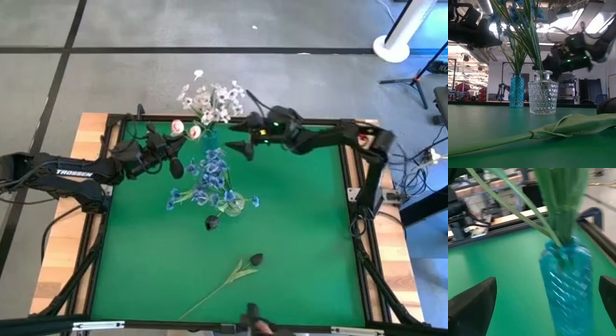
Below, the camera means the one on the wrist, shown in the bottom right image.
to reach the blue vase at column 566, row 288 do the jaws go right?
yes
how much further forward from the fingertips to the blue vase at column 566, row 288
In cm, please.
6.0cm
